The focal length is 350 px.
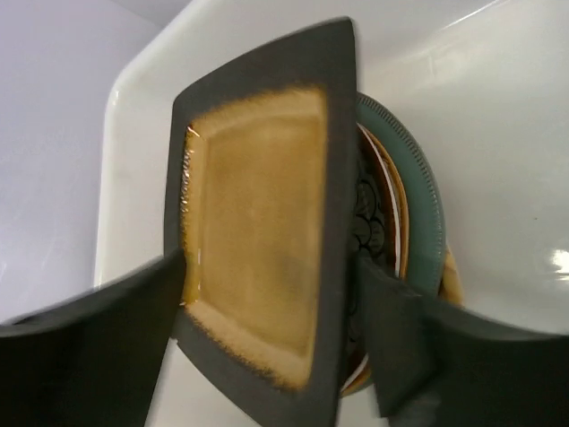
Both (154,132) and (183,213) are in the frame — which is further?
(154,132)

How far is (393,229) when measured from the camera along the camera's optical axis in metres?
0.180

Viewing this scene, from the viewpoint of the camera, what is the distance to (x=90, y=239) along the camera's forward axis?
63.3 centimetres

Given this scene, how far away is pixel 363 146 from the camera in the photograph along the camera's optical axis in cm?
19.3

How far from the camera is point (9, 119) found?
1.677 ft

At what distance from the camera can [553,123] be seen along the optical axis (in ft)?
0.620

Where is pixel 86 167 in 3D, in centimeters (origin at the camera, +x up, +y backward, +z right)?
(7.9, -59.5, -33.8)

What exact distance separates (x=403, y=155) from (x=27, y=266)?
64.0 cm

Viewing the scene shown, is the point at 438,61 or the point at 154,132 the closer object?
the point at 438,61

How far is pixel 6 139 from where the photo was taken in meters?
0.515

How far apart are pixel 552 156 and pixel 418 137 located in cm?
7.9

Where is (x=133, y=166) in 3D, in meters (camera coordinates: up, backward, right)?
(0.045, -0.335, -0.145)

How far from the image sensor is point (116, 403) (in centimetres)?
8.0

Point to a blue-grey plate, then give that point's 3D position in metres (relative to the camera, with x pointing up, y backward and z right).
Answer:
(419,195), at (0.010, -0.188, 0.072)

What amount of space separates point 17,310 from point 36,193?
0.208 metres

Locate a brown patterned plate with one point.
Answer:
(369, 213)

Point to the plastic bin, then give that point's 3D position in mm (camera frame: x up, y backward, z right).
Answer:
[499, 105], at (65, -209, 129)

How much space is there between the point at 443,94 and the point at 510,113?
0.045 m

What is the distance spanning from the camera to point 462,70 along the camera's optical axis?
0.228 m

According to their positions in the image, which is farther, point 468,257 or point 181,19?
point 181,19
